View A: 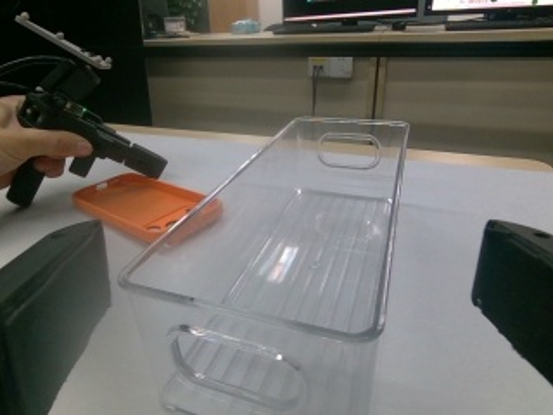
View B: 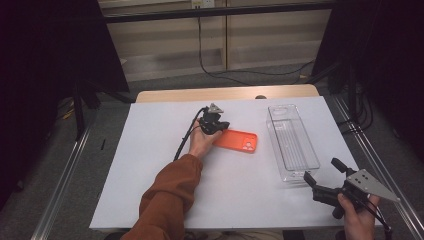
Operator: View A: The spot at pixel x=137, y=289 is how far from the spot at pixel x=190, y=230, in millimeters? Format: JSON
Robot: {"result_mm": 53}
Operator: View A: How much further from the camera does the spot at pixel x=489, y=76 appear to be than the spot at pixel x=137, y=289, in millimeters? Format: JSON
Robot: {"result_mm": 1189}
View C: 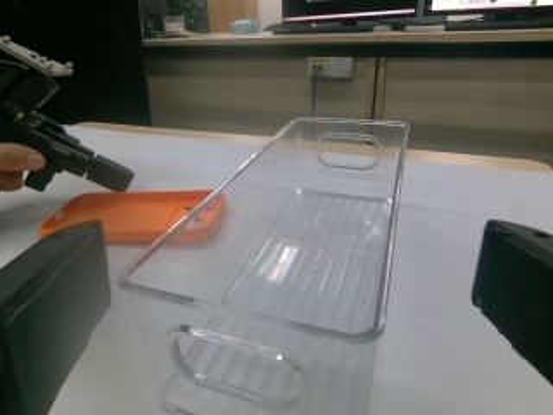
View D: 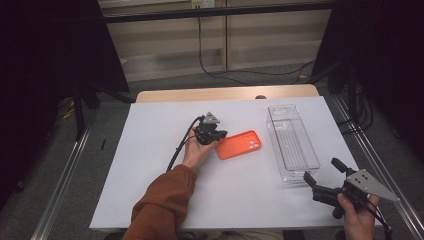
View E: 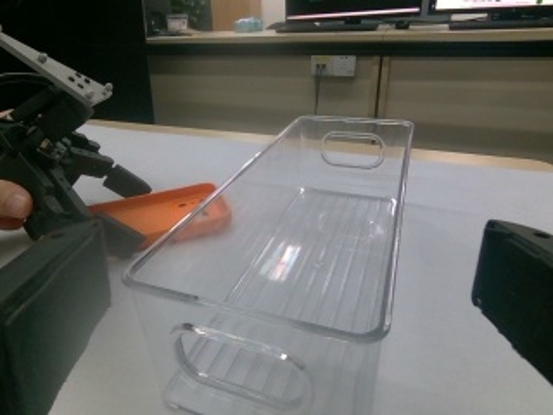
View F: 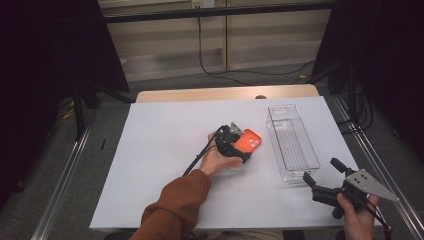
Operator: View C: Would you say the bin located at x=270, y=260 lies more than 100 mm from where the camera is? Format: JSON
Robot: {"result": true}
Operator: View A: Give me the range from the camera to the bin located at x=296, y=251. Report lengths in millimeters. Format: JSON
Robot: {"result_mm": 284}
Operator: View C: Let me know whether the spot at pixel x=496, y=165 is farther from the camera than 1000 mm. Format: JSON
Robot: {"result": false}
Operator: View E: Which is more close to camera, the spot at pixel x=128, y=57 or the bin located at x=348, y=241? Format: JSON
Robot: {"result": "bin located at x=348, y=241"}
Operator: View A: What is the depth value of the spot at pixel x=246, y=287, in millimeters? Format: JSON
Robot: {"result_mm": 249}
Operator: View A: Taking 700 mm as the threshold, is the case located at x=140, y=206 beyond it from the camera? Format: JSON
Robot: {"result": false}
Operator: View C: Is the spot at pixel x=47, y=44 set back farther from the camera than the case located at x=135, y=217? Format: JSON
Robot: {"result": true}
